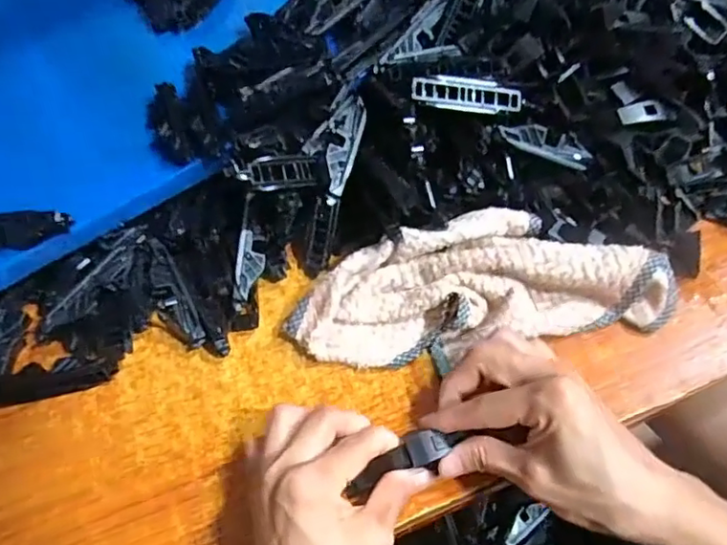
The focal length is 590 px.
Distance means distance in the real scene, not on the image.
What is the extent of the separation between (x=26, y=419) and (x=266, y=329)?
15.6 centimetres

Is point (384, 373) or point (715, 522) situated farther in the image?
point (384, 373)

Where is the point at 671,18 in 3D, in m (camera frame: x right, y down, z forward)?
(0.215, -0.177, 0.409)

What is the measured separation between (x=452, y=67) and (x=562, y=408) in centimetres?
23.6

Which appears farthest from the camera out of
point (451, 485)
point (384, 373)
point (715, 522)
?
point (384, 373)

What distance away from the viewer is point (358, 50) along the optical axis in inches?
15.09

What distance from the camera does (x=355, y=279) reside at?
1.237 feet

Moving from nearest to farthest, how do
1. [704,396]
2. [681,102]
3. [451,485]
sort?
[451,485]
[681,102]
[704,396]

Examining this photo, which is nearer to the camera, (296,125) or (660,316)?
(660,316)

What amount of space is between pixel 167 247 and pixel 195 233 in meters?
0.021

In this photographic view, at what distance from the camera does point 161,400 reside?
365 mm

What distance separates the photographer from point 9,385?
37.6 centimetres

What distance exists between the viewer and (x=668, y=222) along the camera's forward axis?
1.238 ft

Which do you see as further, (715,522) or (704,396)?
(704,396)

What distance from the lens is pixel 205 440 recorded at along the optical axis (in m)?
0.351

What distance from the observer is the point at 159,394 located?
0.368 m

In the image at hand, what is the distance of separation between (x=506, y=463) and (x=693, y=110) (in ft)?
0.910

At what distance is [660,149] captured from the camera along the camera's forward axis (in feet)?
1.291

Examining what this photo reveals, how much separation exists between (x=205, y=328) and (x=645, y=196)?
0.297 metres

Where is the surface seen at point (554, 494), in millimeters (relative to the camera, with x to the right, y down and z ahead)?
(91, 106, 279)

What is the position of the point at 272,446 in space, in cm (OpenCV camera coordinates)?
(-4.8, 9.1, 30.5)

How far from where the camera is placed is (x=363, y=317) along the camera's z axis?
14.70 inches

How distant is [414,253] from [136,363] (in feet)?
0.633
